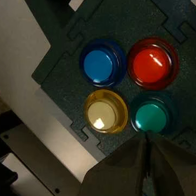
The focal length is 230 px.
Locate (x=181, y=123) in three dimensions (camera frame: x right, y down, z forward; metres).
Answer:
(0.055, 0.017, 0.145)

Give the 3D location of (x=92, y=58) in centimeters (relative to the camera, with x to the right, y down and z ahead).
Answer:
(-0.3, -2.6, 15.3)

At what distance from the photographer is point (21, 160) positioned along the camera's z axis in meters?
0.442

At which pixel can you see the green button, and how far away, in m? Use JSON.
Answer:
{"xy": [150, 117], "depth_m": 0.145}

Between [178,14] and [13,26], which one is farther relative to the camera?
[13,26]

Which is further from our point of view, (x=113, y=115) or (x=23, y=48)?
(x=23, y=48)

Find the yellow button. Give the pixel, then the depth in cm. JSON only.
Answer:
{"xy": [103, 114], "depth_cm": 16.0}

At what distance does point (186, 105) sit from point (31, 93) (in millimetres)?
209

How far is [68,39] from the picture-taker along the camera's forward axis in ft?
0.546

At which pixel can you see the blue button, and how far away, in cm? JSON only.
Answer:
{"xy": [101, 64], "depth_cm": 15.1}

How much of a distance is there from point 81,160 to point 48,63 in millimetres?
153

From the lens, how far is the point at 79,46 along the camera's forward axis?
164mm

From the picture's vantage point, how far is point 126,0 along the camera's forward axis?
14.2 centimetres

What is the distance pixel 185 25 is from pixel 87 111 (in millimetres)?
87

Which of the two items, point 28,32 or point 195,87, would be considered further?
point 28,32

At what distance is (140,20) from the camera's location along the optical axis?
0.462 feet

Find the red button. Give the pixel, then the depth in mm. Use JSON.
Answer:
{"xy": [150, 64], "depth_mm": 136}

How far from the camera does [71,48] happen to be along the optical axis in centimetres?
16.7

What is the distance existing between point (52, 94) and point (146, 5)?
96 mm

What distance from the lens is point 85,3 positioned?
0.508ft

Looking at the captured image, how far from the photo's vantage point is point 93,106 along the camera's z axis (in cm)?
16.2
